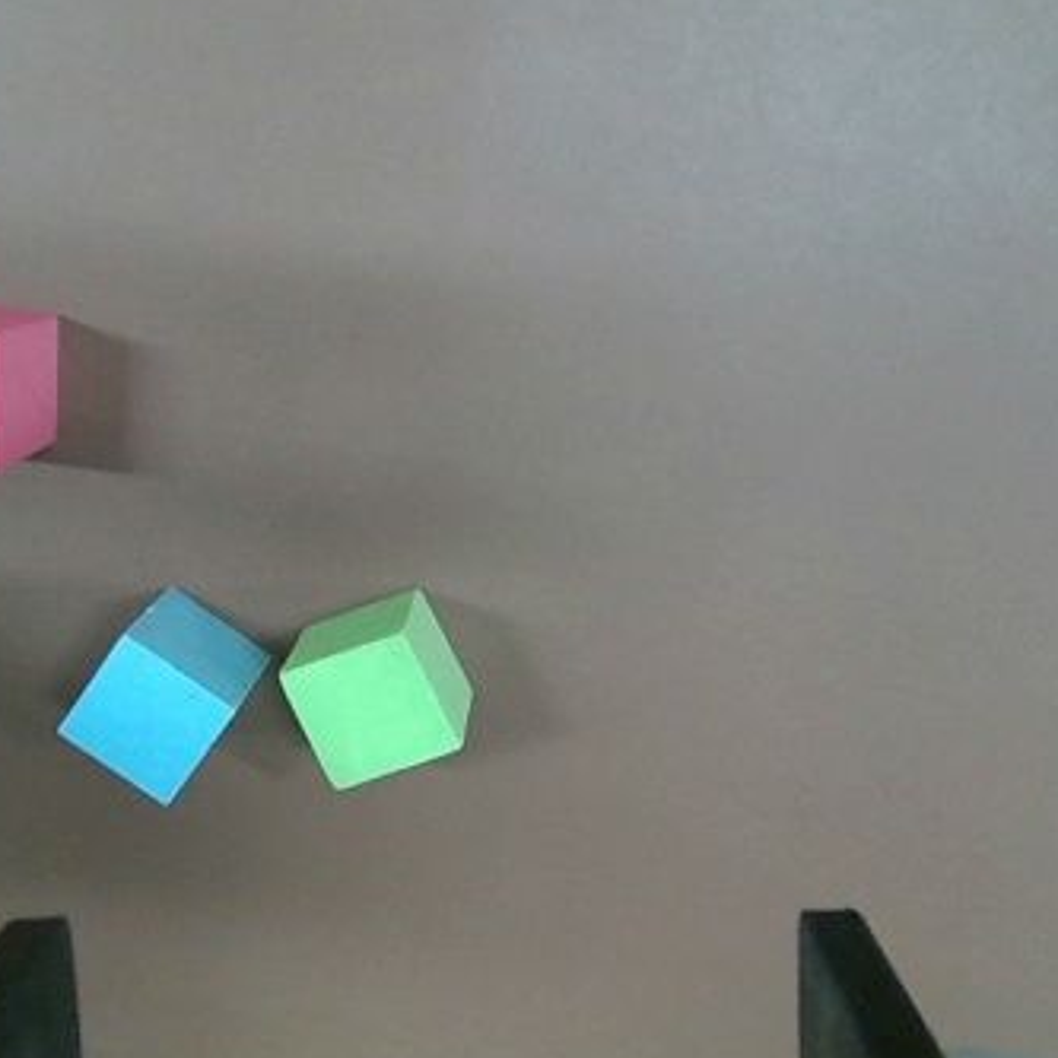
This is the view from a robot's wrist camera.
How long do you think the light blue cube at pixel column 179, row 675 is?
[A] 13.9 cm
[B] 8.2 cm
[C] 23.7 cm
B
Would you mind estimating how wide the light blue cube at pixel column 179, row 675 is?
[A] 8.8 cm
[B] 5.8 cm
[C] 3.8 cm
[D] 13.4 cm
B
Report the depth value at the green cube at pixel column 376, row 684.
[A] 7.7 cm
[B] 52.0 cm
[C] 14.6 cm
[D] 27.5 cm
B
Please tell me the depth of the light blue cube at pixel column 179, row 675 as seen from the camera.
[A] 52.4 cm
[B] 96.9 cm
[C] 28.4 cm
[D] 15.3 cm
A
